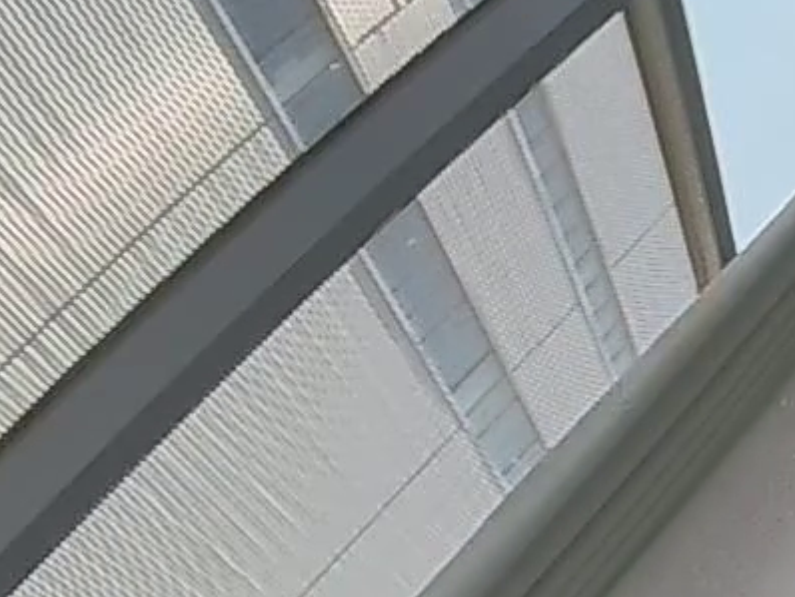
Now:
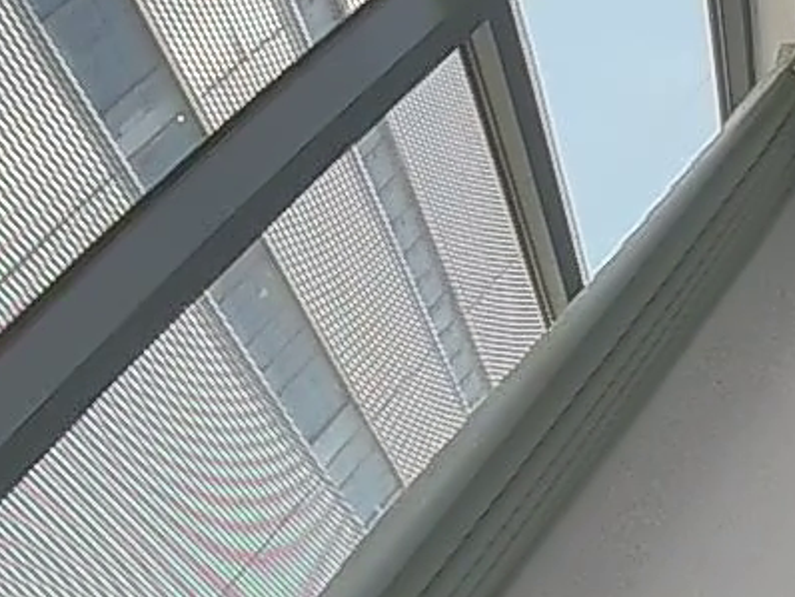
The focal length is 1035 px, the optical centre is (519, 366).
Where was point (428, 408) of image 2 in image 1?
[572, 366]
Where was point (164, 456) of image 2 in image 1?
[317, 406]
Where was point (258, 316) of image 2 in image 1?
[406, 268]
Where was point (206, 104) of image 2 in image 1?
[361, 55]
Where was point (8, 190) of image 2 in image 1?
[165, 136]
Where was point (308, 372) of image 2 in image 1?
[454, 325]
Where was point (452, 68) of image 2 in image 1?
[613, 30]
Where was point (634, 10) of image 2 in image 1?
out of view
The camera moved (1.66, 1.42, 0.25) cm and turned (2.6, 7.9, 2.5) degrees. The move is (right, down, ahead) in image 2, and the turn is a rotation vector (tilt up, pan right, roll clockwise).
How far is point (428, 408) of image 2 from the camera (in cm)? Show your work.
Match in image 1: (572, 366)
Lens distortion: small
Corrected for the turn = (572, 366) rotated by (-2.6, -7.9, -2.5) degrees = (430, 414)
Parallax in y = 414 - 408 = 6 px, too small to triangulate
Depth by eye: about 210.3 cm
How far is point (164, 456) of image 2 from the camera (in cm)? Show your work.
Match in image 1: (317, 406)
Lens distortion: too large to triangulate
Depth by eye: about 153.7 cm
